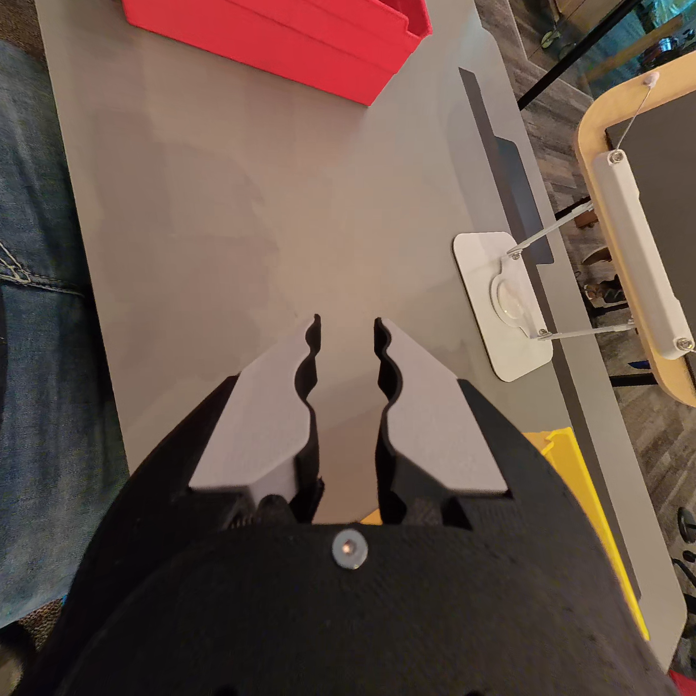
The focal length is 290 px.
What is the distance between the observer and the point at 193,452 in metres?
0.07

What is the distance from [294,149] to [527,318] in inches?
16.10

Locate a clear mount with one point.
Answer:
(501, 301)

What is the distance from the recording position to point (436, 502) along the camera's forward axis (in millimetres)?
63

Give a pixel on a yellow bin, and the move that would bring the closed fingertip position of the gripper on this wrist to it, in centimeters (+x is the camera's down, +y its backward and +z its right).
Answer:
(564, 463), offset (13.3, -14.7, 22.2)

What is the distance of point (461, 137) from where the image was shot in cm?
49.2

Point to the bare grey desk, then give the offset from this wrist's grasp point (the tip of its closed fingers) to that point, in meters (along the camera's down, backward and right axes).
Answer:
[226, 188], offset (-0.136, -0.123, -0.115)

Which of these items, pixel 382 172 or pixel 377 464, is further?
pixel 382 172

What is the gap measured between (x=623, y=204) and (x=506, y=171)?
1.057 feet

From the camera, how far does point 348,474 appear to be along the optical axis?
0.28m

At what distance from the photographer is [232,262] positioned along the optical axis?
10.43 inches

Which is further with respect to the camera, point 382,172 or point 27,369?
point 382,172

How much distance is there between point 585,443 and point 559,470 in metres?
0.26

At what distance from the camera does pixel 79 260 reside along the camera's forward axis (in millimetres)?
254

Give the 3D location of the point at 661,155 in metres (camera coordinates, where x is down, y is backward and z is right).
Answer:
(-0.187, -0.283, 0.304)

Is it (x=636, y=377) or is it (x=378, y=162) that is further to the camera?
(x=636, y=377)

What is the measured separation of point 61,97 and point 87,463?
0.932ft

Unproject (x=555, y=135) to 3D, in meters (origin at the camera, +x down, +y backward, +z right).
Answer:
(-1.808, -2.483, 1.762)

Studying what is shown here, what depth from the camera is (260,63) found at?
0.31 m

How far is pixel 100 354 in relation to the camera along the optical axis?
250 millimetres
